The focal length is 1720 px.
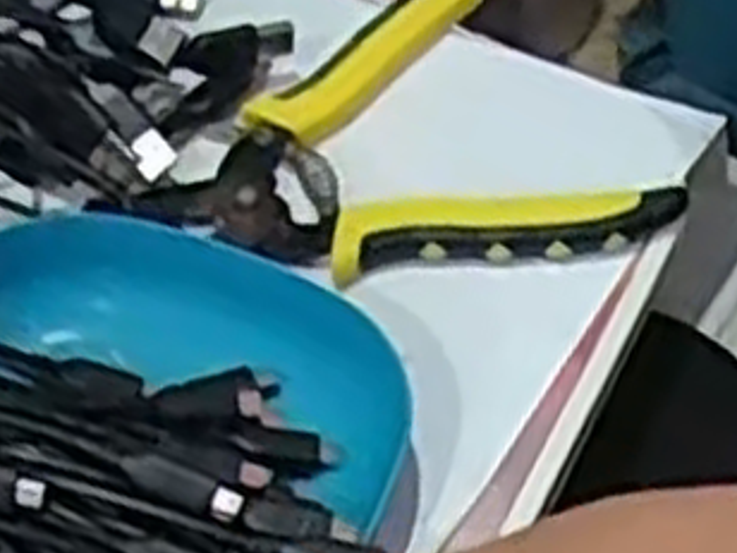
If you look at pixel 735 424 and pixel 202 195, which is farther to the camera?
pixel 735 424

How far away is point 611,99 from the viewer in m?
0.535

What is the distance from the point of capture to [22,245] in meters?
0.458

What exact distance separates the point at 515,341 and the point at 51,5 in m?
0.181

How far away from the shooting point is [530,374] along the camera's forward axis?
0.484m

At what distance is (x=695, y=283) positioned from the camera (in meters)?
0.905

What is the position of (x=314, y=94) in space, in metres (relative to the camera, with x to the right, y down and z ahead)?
(-0.016, -0.055, 0.522)

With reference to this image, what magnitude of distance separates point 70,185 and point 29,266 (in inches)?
1.95

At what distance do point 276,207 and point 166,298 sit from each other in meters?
0.052

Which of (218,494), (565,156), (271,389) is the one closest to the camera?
(218,494)

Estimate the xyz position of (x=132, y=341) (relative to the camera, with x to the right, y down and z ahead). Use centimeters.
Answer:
(-6.3, 1.7, 46.4)

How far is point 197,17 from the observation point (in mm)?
555

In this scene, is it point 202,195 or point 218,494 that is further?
point 202,195

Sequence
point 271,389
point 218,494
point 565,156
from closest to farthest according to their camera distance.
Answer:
point 218,494 < point 271,389 < point 565,156

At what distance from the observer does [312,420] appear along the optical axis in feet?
1.488

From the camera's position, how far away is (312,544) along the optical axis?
400 mm

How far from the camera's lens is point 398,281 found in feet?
1.599

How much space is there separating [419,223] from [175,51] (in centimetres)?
9.4

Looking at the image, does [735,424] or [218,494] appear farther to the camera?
[735,424]

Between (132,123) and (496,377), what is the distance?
0.418 ft

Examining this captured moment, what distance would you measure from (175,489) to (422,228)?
119 millimetres

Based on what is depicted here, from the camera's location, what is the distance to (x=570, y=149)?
1.762 feet

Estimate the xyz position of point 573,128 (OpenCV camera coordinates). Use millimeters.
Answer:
(64, -47, 536)
